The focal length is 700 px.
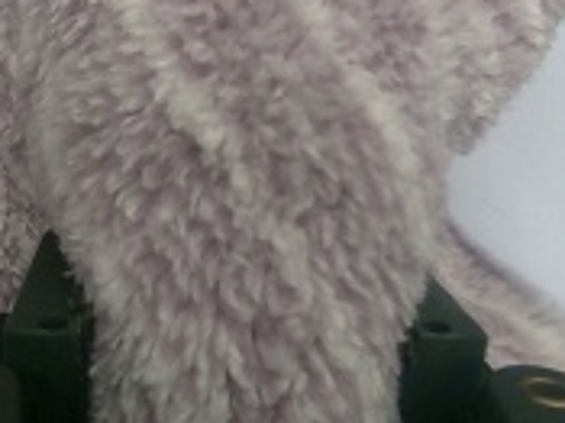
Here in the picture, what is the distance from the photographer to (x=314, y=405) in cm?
7.2

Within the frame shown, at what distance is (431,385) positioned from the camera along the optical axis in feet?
0.253

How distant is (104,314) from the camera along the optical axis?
76mm

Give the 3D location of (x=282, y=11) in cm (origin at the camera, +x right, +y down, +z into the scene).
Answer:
(0.0, -2.4, 8.6)

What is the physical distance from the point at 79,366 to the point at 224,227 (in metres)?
0.022

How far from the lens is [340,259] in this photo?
78 millimetres

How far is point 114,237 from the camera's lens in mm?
77

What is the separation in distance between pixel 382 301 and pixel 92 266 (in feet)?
0.106

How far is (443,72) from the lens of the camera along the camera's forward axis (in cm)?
9.7

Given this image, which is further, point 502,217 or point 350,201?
point 502,217

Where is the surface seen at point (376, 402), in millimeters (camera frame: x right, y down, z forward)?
(9, 20, 75)

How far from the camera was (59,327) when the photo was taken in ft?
0.240

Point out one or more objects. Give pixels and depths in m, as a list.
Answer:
- fuzzy striped cloth (201, 192): 0.078 m

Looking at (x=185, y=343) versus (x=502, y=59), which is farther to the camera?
(x=502, y=59)

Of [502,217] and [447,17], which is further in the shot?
[502,217]

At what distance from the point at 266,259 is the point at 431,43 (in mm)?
38

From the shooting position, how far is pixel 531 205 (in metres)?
0.163
